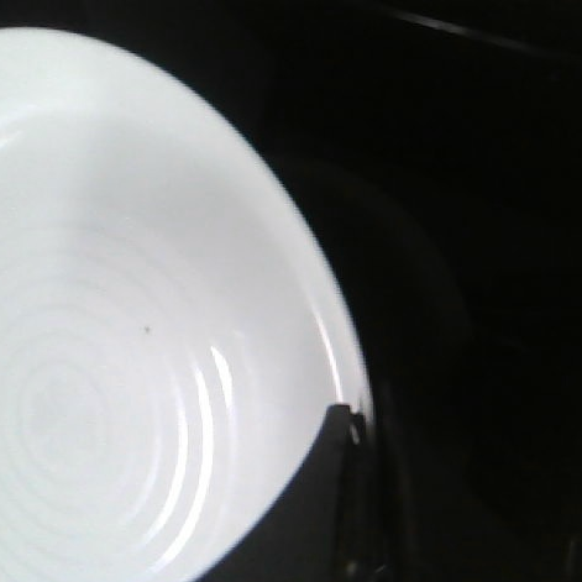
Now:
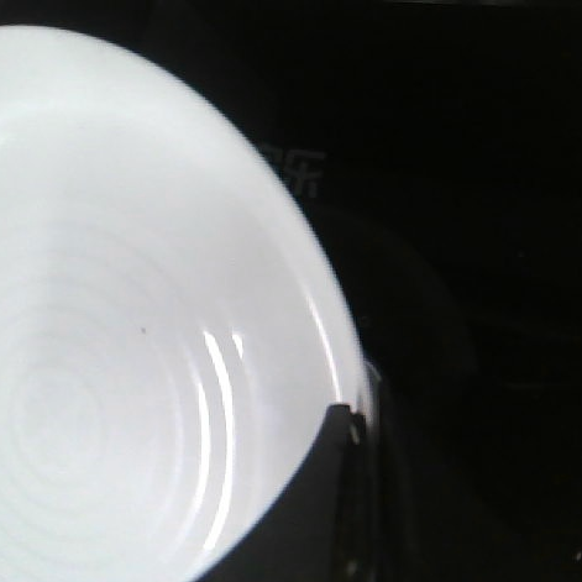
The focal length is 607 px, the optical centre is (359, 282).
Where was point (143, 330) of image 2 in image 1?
moved
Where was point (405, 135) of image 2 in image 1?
hidden
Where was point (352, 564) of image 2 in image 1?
on the gripper
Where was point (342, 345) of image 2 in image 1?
moved
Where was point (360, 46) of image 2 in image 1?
hidden
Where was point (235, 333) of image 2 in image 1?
moved
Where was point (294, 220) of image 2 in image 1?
moved
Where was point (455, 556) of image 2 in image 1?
on the gripper
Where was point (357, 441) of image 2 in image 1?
on the gripper
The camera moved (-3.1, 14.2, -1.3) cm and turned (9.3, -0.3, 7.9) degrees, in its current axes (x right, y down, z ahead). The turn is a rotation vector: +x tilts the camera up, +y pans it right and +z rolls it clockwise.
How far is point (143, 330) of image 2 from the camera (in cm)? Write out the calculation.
Same point in image 1: it moved, so can't triangulate
Depth ≈ 14.1 cm
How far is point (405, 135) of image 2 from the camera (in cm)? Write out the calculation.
Same point in image 1: hidden, so can't triangulate
Depth ≈ 18.3 cm
